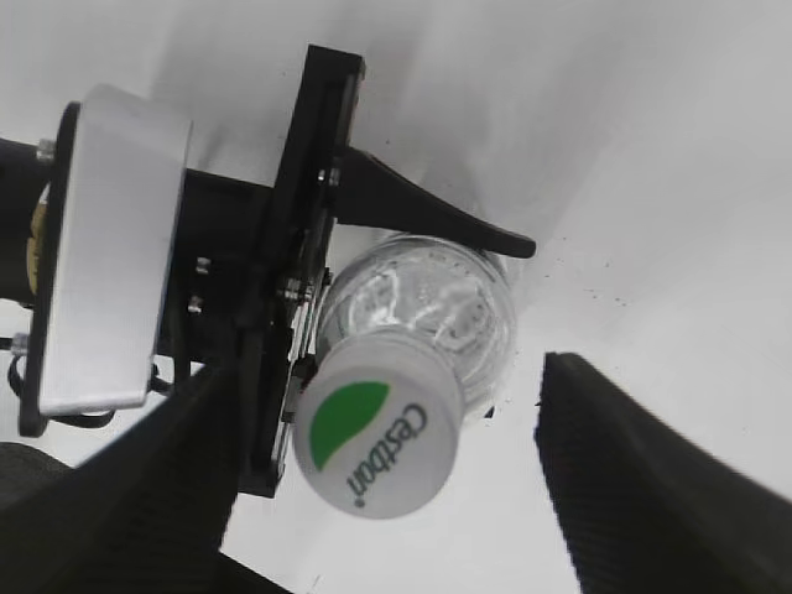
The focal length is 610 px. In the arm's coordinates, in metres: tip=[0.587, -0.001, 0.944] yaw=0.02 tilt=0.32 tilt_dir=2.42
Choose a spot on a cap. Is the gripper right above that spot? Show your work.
Cap: at (378, 421)
Spot straight below the gripper: (392, 401)
Offset right in the picture ≈ 0.000 m
Offset up in the picture ≈ 0.001 m
Picture right, in the arm's axes = (cos(yaw), sin(yaw)) = (cos(0.02), sin(0.02)) = (1.000, 0.020)
Picture up, in the arm's axes = (-sin(yaw), cos(yaw)) = (-0.020, 1.000)
Move = offset right · picture right + offset up · picture up = 0.000 · (1.000, 0.020) + 0.001 · (-0.020, 1.000) = (0.000, 0.001) m
Target = tip + move = (0.587, -0.001) + (0.000, 0.001) = (0.587, 0.000) m
Length of the move = √(0.000² + 0.001²) = 0.001 m
Lined up (within 0.02 m)? 0.001 < 0.02, so yes
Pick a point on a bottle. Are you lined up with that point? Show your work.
Bottle: at (433, 380)
Spot straight below the gripper: (392, 401)
Offset right in the picture ≈ 0.009 m
Offset up in the picture ≈ 0.008 m
Picture right, in the arm's axes = (cos(yaw), sin(yaw)) = (cos(0.02), sin(0.02)) = (1.000, 0.020)
Picture up, in the arm's axes = (-sin(yaw), cos(yaw)) = (-0.020, 1.000)
Move = offset right · picture right + offset up · picture up = 0.009 · (1.000, 0.020) + 0.008 · (-0.020, 1.000) = (0.009, 0.008) m
Target = tip + move = (0.587, -0.001) + (0.009, 0.008) = (0.596, 0.007) m
Length of the move = √(0.009² + 0.008²) = 0.012 m
Lined up (within 0.02 m)? 0.012 < 0.02, so yes
